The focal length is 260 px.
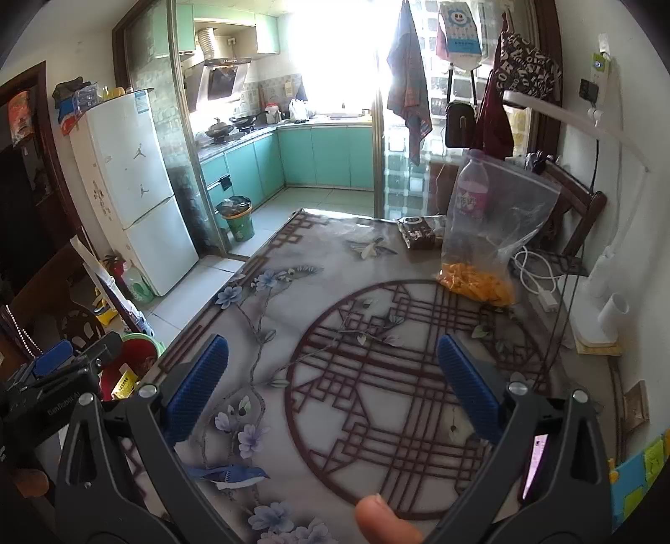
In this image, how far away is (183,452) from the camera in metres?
0.247

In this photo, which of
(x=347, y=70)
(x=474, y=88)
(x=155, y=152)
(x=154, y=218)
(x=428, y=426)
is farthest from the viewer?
(x=347, y=70)

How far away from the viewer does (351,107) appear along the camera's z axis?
261.3 cm

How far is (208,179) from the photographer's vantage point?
1.886 m

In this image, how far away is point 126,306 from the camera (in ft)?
2.115

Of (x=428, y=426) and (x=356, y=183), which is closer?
(x=428, y=426)

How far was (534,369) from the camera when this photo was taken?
300 millimetres

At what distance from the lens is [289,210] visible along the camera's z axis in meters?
2.491

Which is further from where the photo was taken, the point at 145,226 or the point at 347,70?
the point at 347,70

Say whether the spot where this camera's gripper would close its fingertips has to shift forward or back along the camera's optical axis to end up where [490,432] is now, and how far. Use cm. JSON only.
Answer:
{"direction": "back", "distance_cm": 7.1}

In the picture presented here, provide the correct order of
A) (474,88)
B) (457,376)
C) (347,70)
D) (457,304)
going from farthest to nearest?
(347,70), (474,88), (457,304), (457,376)

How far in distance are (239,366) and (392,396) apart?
24.3cm

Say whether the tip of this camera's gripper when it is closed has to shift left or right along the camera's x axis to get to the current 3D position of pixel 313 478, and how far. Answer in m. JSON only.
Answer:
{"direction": "left", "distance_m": 0.025}

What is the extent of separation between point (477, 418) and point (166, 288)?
2.061 metres

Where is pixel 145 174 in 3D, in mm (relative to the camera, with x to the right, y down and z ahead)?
(-1239, -576, 1288)

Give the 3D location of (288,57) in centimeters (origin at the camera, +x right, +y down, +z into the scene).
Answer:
(-55.9, -254.9, 243.0)

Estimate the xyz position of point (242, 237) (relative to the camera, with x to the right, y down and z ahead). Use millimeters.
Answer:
(-772, -208, 2091)

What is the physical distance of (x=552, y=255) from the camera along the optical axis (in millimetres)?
511

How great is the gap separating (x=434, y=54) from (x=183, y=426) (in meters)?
1.148

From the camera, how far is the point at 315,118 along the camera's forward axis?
266.3cm

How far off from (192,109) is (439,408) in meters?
2.812

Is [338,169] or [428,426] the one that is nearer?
[428,426]

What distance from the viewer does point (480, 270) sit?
17.17 inches

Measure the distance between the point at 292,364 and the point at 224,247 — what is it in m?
1.789

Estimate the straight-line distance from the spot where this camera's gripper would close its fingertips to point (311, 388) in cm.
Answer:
26.0

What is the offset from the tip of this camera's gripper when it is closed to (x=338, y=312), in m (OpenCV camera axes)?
(0.008, 0.053, 0.325)

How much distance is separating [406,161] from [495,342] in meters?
0.904
